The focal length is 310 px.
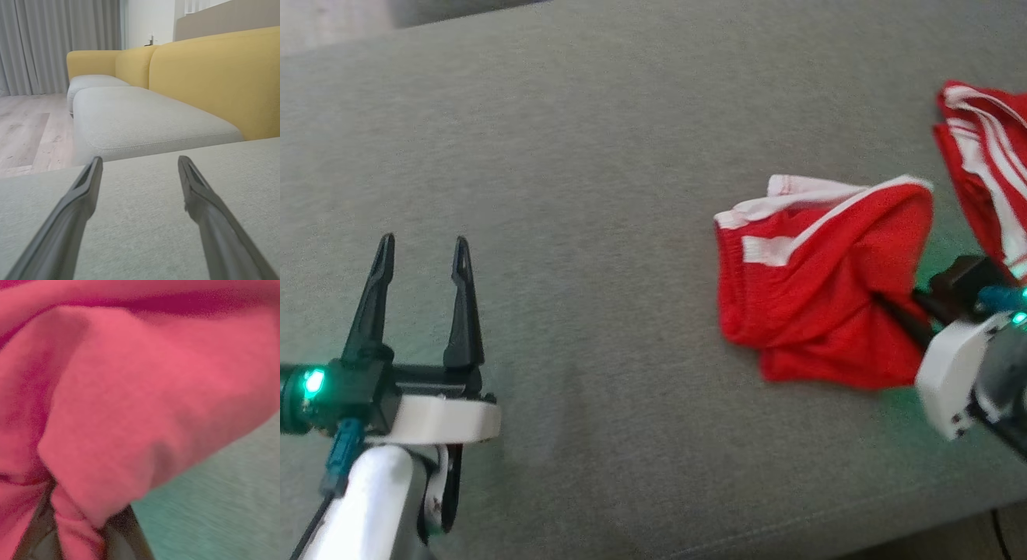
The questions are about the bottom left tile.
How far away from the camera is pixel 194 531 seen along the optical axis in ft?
0.47

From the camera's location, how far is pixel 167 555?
13.3cm

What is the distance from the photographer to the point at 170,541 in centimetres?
13.6

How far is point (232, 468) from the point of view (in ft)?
0.53
